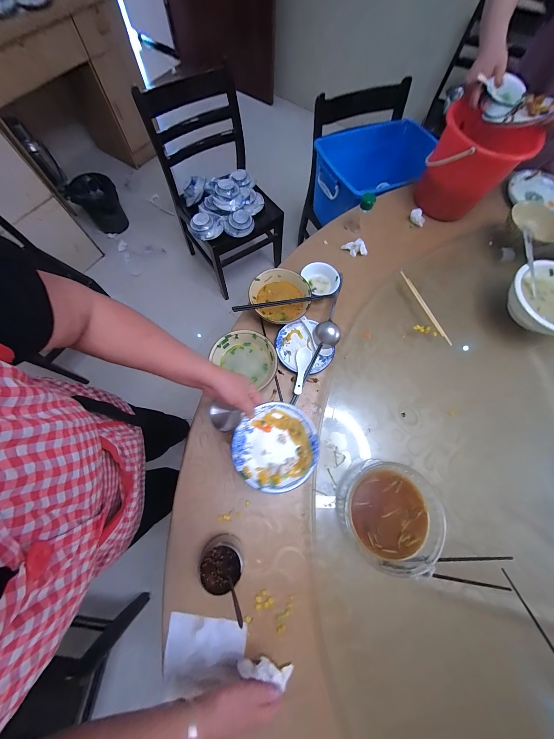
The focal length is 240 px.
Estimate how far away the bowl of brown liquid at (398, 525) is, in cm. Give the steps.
Edges: (391, 461), (391, 573)
Real size parallel to the image plane ≈ 23.5 cm
Size in pixels = 573 − 461 = 112 px
Depth = focal length × real size / size in pixels = 240 × 23.5 / 112 = 50.4 cm
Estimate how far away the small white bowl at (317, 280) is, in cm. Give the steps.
Edges: (300, 275), (340, 276)
Real size parallel to the image plane ≈ 11.4 cm
Size in pixels = √((340 − 300)² + (276 − 275)²) = 40 px
Depth = focal length × real size / size in pixels = 240 × 11.4 / 40 = 68.4 cm
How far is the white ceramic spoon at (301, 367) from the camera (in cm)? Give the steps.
Edges: (307, 348), (294, 392)
Real size parallel to the image plane ≈ 11.9 cm
Size in pixels = √((307 − 294)² + (392 − 348)²) = 46 px
Depth = focal length × real size / size in pixels = 240 × 11.9 / 46 = 62.1 cm
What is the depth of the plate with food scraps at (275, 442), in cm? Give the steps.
Edges: (274, 402), (274, 494)
Real size parallel to the image plane ≈ 16.7 cm
Size in pixels = 494 − 402 = 92 px
Depth = focal length × real size / size in pixels = 240 × 16.7 / 92 = 43.6 cm
